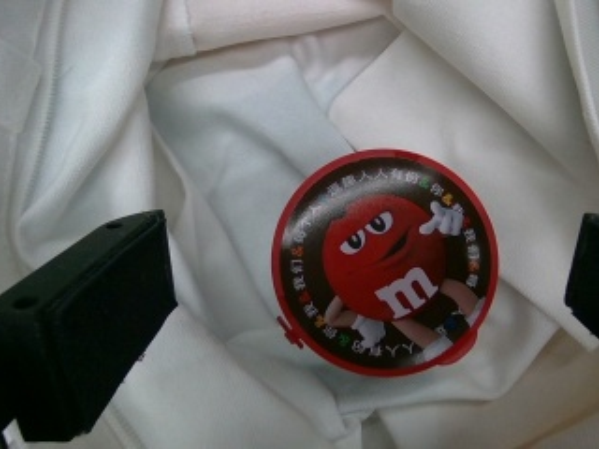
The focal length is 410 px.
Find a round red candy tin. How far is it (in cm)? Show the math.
Location: (386, 251)
Edges: (384, 150), (384, 375)
Apparent size = 375 − 150 = 225 px
Physical size ≈ 6.3 cm
Distance = focal length × physical size / apparent size = 410 × 6.3 / 225 = 11.5 cm
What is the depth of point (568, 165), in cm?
17.3
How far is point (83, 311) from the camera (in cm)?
6.3
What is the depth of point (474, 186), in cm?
18.5
